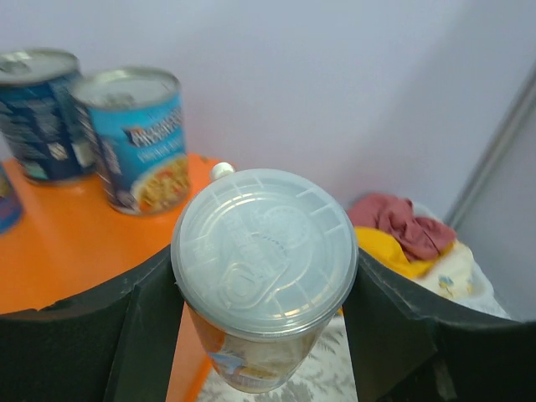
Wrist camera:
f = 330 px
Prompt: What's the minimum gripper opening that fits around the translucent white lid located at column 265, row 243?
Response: 6.4 cm.

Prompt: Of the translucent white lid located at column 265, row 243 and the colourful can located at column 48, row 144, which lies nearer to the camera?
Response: The translucent white lid.

